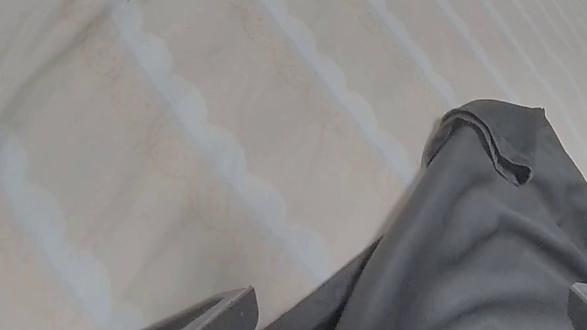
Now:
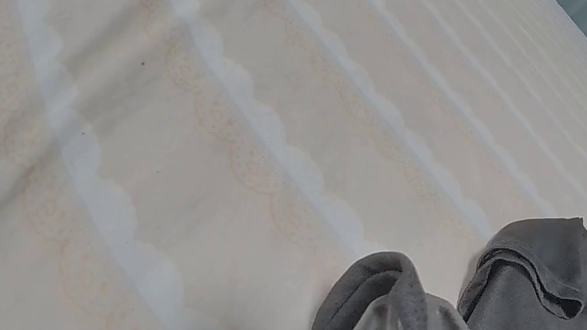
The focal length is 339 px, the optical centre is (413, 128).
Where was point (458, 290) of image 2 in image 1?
[425, 143]
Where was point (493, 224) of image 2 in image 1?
[459, 98]
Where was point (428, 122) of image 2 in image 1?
[408, 9]
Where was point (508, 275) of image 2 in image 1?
[466, 135]
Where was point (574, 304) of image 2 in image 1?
[524, 171]
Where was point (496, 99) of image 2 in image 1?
[476, 0]
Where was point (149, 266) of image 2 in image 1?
[182, 92]
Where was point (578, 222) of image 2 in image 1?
[540, 112]
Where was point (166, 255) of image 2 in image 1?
[194, 85]
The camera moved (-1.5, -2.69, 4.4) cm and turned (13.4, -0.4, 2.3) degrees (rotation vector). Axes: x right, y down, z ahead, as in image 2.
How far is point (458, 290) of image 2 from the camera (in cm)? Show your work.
Match in image 1: (425, 143)
Lens distortion: too large to triangulate
Estimated depth ≈ 16.7 cm
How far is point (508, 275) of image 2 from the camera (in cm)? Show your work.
Match in image 1: (466, 135)
Lens distortion: too large to triangulate
Estimated depth ≈ 17.0 cm
